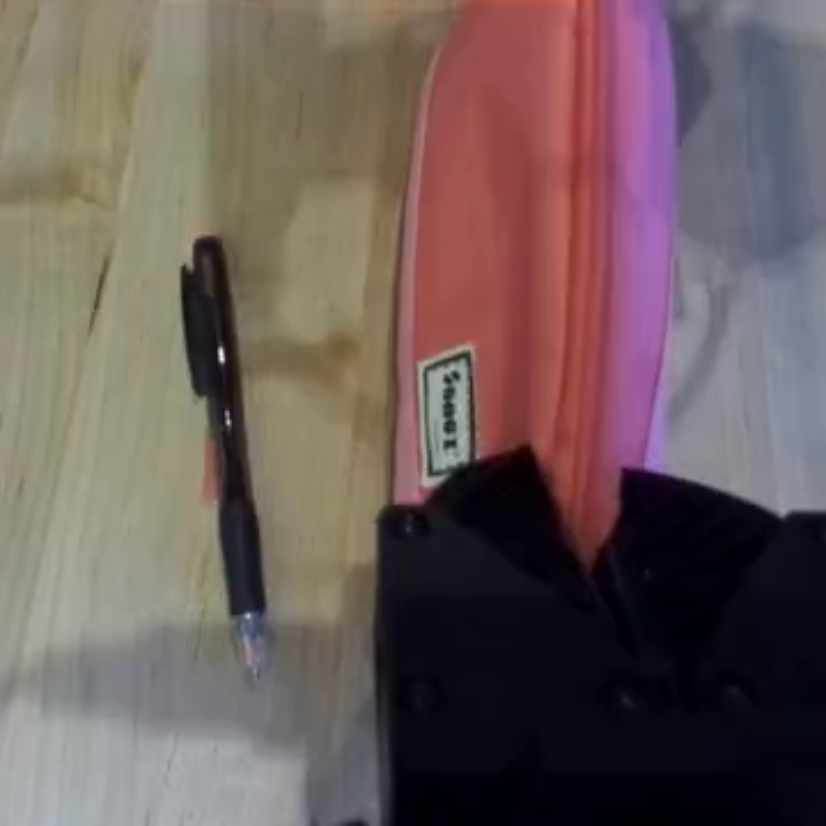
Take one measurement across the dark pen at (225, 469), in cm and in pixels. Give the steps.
Actual span ≈ 14.3 cm
Edges: (199, 240), (250, 678)
Apparent span = sqrt((250 - 199)^2 + (678 - 240)^2) = 441 px
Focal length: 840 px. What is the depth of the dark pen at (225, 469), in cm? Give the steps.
Distance from the camera = focal length * actual span / apparent span = 840 * 14.3 / 441 = 27.2 cm
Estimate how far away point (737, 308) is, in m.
0.291
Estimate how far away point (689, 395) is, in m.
0.279
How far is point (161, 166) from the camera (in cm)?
30.4
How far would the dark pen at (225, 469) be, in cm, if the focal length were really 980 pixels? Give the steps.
Distance from the camera = focal length * actual span / apparent span = 980 * 14.3 / 441 = 31.8 cm
